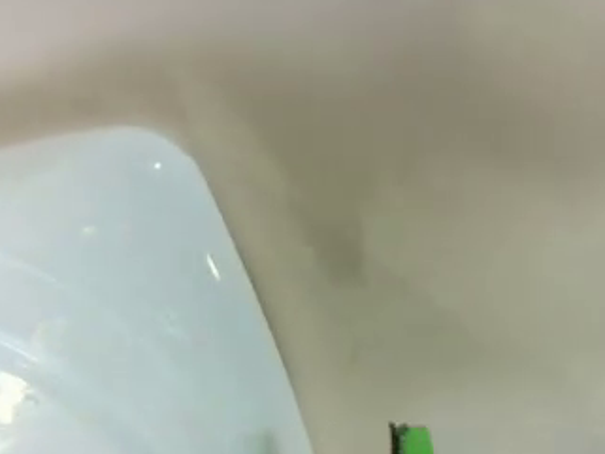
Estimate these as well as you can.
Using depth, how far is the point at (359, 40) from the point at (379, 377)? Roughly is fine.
10 centimetres

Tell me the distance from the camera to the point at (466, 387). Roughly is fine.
19 centimetres

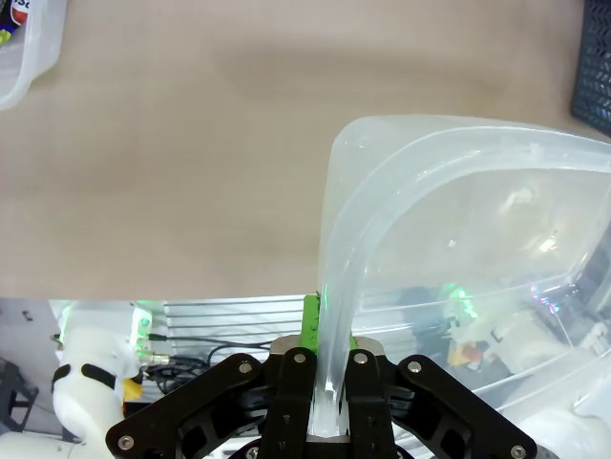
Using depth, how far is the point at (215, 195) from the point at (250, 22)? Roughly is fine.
18 centimetres

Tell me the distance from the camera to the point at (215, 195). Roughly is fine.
36 centimetres

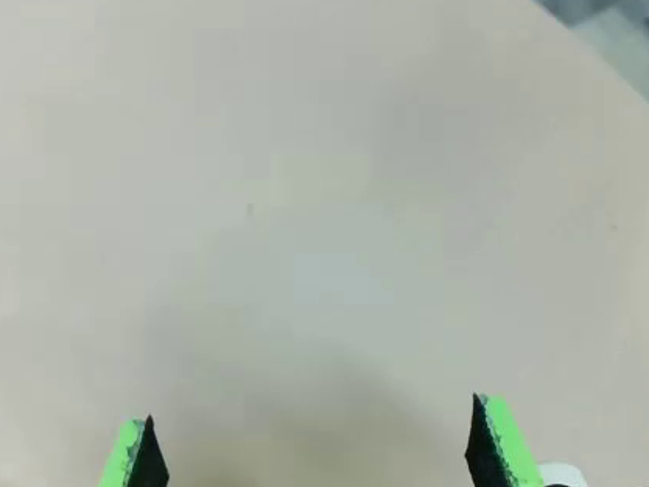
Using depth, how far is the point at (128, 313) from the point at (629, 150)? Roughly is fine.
28 centimetres

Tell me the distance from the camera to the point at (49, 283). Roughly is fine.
22 centimetres

